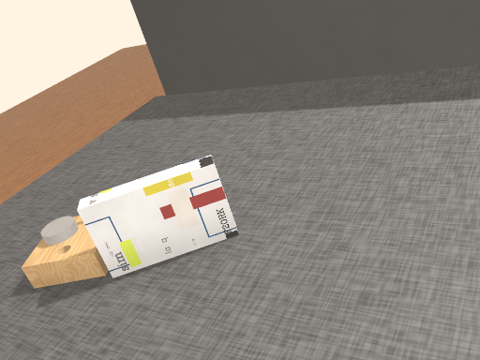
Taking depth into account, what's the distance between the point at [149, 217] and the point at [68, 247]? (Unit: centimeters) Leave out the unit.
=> 10.9
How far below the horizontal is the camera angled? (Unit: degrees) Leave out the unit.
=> 27
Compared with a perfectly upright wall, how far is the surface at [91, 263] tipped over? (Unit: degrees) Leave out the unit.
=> 0
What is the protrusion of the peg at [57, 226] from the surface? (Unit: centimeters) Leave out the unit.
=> 1.1
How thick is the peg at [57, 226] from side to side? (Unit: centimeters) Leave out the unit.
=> 3.7
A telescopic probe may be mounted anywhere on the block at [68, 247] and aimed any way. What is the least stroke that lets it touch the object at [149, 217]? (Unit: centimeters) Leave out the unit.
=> 0.5
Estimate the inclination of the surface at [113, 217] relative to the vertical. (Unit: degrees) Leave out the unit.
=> 0
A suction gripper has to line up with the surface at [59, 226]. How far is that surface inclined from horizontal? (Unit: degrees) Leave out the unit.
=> 1
